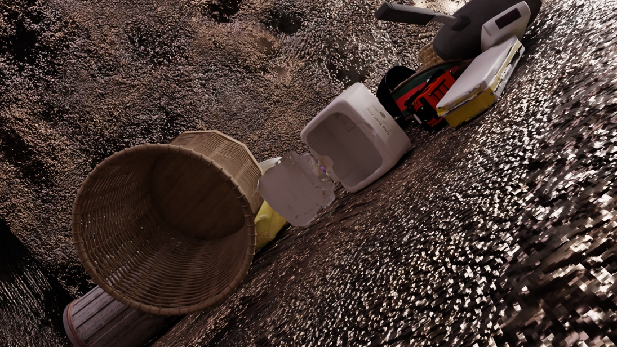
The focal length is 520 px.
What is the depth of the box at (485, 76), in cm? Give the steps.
Edges: (519, 40), (448, 124)
Real size across the line of sight ~ 12.7 cm
Size in pixels = sqrt((519 - 448)**2 + (124 - 40)**2) = 110 px
Distance = focal length * real size / size in pixels = 520 * 12.7 / 110 = 60.0 cm
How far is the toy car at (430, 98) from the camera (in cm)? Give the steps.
Edges: (415, 118), (455, 78)
Real size across the line of sight ~ 7.0 cm
Size in pixels = sqrt((455 - 415)**2 + (118 - 78)**2) = 57 px
Distance = focal length * real size / size in pixels = 520 * 7.0 / 57 = 63.9 cm
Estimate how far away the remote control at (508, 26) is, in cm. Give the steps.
Edges: (480, 43), (530, 14)
Real size across the line of sight ~ 7.8 cm
Size in pixels = sqrt((530 - 480)**2 + (43 - 14)**2) = 58 px
Distance = focal length * real size / size in pixels = 520 * 7.8 / 58 = 69.9 cm
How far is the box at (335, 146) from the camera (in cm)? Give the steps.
Edges: (278, 213), (389, 112)
Real size across the line of sight ~ 18.8 cm
Size in pixels = sqrt((389 - 278)**2 + (213 - 112)**2) = 150 px
Distance = focal length * real size / size in pixels = 520 * 18.8 / 150 = 65.2 cm
